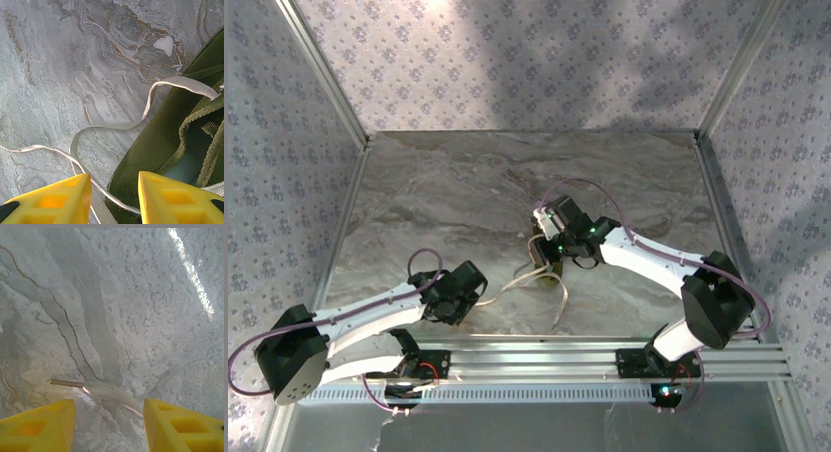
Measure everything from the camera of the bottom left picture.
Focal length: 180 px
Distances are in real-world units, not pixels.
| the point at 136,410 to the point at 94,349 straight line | 5.2 centimetres |
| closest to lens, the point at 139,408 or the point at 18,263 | The point at 18,263 |
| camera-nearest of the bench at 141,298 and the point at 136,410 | The bench at 141,298 |
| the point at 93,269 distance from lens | 8.0 centimetres |
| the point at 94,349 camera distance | 9.3 centimetres |
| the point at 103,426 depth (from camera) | 11.4 centimetres |
